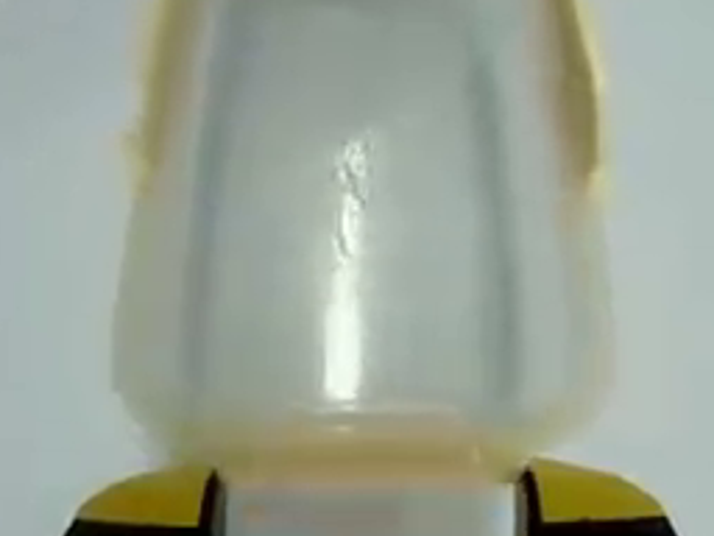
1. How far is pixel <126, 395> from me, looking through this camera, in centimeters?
18.3 cm
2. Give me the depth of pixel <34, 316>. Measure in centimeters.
18.8 cm
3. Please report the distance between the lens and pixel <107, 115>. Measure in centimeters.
21.2 cm
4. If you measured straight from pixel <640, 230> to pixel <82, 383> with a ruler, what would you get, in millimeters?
211 mm
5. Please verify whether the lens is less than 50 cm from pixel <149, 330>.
Yes
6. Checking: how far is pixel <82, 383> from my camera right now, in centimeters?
18.3 cm
